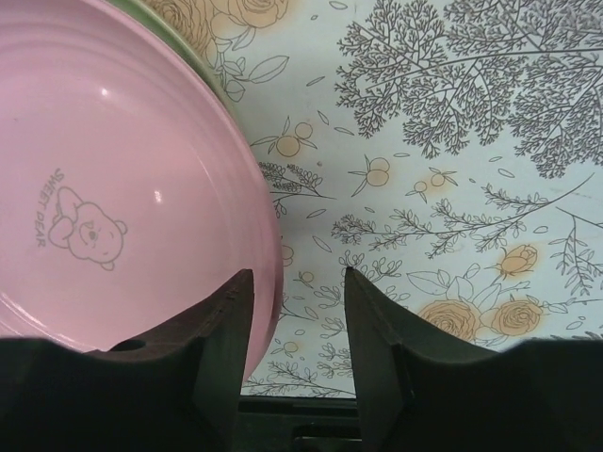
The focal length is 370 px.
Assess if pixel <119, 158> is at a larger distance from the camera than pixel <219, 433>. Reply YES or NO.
YES

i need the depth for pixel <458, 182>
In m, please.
0.186 meters

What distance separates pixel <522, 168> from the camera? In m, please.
0.180 meters

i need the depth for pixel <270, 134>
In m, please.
0.182 meters

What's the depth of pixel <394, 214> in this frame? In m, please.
0.196 meters

